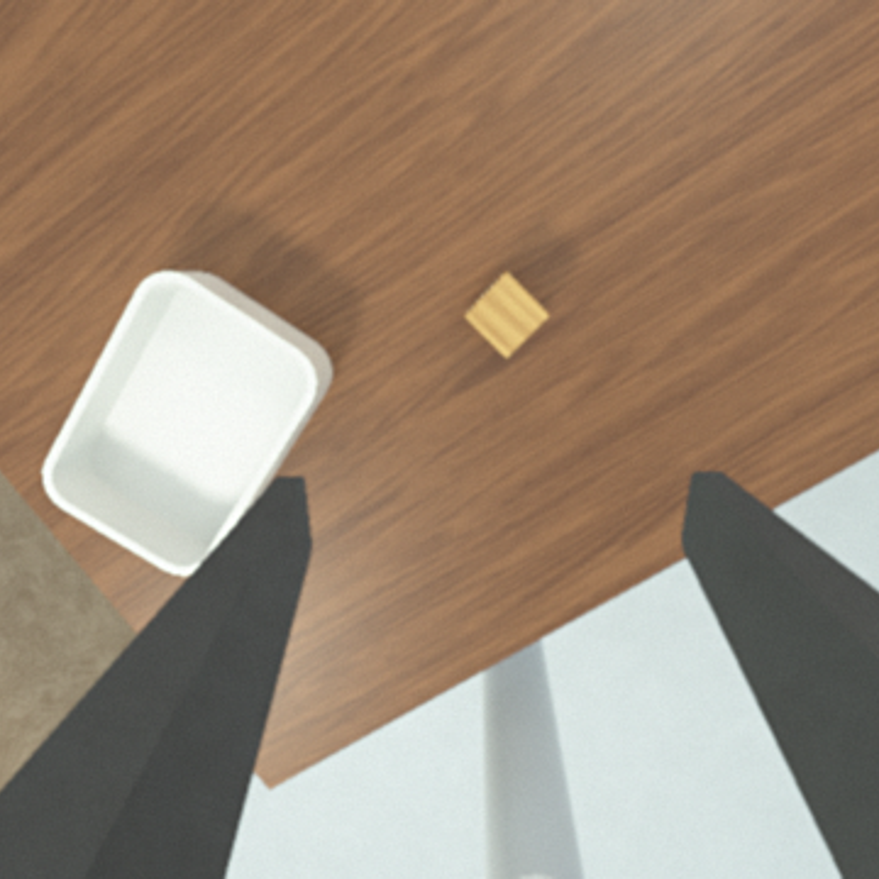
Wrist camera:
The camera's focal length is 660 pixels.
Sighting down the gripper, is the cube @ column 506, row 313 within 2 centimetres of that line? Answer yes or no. no
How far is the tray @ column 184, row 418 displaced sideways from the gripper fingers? 19.6 centimetres to the left to line up with the tray @ column 184, row 418.
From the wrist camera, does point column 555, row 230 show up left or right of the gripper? Hmm, right.
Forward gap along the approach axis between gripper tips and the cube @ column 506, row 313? Estimated 28.7 centimetres.
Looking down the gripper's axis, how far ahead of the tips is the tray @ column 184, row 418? Approx. 31.8 centimetres.
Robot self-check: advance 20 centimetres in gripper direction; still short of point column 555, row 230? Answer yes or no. yes
